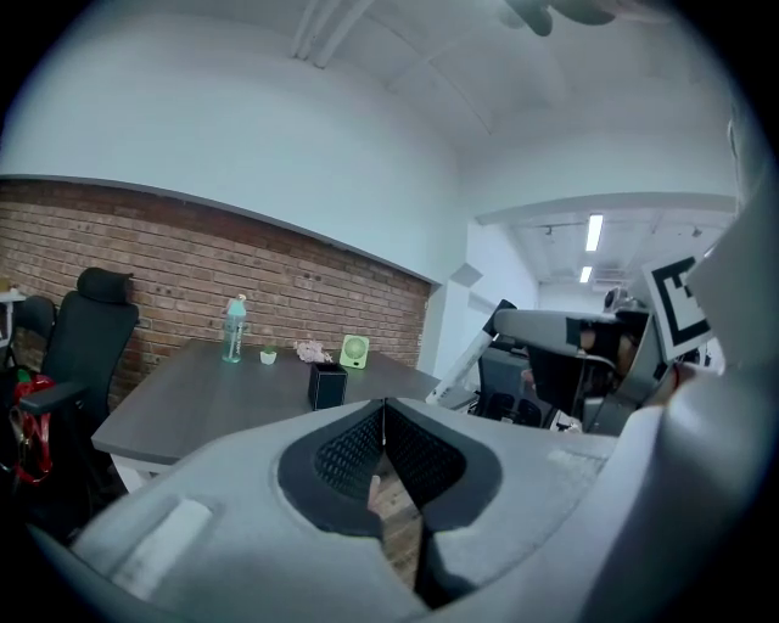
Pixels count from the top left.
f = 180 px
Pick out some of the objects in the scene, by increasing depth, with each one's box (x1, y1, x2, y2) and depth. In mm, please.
1. black box: [308, 363, 347, 410], 476 mm
2. teal bottle: [223, 294, 246, 363], 597 mm
3. small potted plant: [260, 346, 278, 365], 691 mm
4. green square clock: [340, 335, 369, 369], 950 mm

